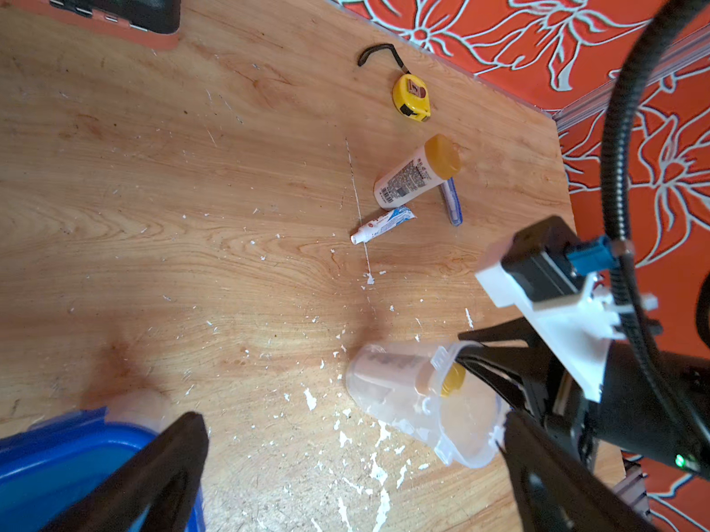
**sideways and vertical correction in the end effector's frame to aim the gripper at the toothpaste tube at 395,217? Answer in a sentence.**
In the tool frame, pointing the fingers straight at the toothpaste tube at 395,217 calls for a shift of 0.052 m to the right and 0.040 m down.

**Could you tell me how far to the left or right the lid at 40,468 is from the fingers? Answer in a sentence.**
With respect to the gripper tips, the lateral displacement of the lid at 40,468 is 0.112 m to the left.

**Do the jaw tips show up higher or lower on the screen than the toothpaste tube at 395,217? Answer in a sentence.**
In the image, the jaw tips appear lower than the toothpaste tube at 395,217.

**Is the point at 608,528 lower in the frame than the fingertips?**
Yes.

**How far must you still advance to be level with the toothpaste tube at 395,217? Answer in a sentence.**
The forward distance from the fingertips along the approach axis to the toothpaste tube at 395,217 is 0.297 m.

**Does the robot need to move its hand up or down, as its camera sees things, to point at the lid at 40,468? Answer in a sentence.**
In my own camera frame, to point at the lid at 40,468 I have to go down.

